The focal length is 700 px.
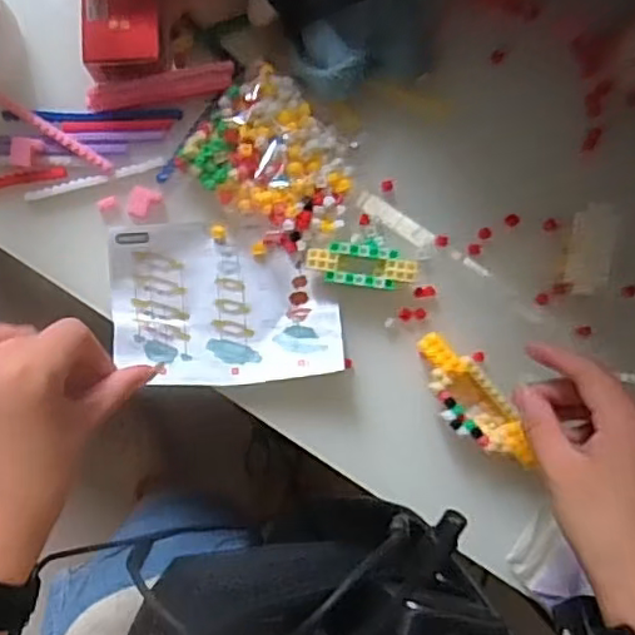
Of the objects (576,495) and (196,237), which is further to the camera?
(196,237)

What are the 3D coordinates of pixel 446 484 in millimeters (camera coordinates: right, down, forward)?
(91, 123, 535)

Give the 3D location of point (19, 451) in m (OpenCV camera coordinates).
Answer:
(-0.135, 0.060, 0.296)

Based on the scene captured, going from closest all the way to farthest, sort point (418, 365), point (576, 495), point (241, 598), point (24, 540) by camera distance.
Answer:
1. point (24, 540)
2. point (241, 598)
3. point (576, 495)
4. point (418, 365)

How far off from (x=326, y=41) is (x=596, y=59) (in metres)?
0.19

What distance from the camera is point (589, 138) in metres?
0.54

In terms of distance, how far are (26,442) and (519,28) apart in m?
0.44

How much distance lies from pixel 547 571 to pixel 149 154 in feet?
1.38

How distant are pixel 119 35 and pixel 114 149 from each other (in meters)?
0.08

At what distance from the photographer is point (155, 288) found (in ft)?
1.68

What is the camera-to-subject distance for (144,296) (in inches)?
20.08

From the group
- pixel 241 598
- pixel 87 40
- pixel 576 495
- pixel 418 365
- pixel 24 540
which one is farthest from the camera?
pixel 418 365

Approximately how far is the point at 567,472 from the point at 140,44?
1.261 ft

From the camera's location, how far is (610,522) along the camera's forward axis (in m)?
0.40

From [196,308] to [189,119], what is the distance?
139 millimetres

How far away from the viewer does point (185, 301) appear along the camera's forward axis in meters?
0.52

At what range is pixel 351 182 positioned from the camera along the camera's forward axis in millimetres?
524

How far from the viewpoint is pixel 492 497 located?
537 millimetres

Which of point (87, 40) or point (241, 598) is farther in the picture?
point (87, 40)

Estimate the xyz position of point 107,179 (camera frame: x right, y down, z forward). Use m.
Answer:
(-0.157, -0.102, 0.507)

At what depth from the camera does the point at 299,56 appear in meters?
0.50

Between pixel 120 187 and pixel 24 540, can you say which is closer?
pixel 24 540

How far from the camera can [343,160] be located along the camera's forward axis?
51.8 centimetres
